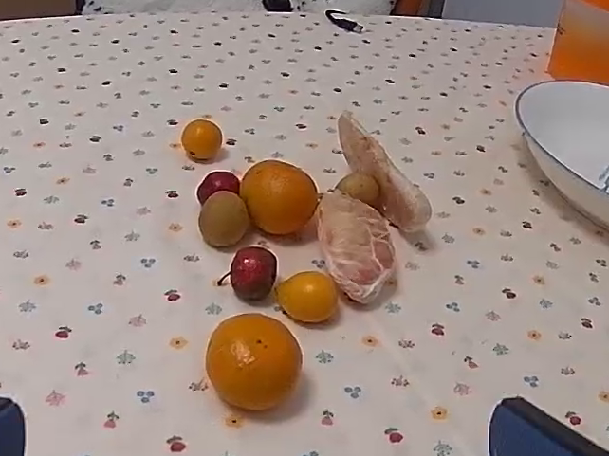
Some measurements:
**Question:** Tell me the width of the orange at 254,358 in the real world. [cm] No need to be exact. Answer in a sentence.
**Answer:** The width across the orange at 254,358 works out to 4 cm.

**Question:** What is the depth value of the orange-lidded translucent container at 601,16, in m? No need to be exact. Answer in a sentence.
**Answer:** The orange-lidded translucent container at 601,16 is at a depth of 0.57 m.

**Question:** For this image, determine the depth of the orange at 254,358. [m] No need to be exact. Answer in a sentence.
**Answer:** From where the picture was taken, the orange at 254,358 is about 0.28 m away.

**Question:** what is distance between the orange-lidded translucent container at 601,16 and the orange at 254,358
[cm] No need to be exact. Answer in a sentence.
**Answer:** The straight-line distance between the orange-lidded translucent container at 601,16 and the orange at 254,358 is 49 cm.

